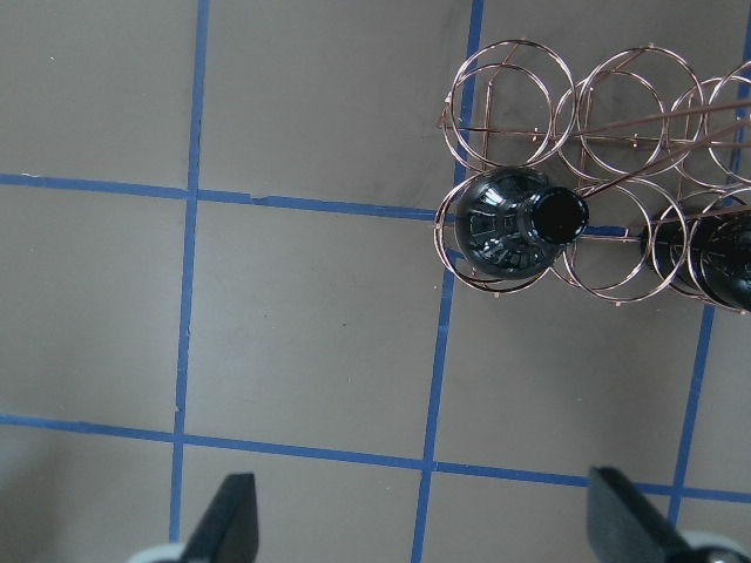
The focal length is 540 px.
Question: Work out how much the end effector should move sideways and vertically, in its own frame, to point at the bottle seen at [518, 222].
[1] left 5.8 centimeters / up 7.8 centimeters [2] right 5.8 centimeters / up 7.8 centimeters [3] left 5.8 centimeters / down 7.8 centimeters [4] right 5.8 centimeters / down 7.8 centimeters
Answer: 2

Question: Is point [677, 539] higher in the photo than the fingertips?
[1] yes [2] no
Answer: 2

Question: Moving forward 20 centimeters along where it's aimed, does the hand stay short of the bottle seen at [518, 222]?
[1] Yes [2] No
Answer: 2

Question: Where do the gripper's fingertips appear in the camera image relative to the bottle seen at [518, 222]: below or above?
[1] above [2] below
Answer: 2

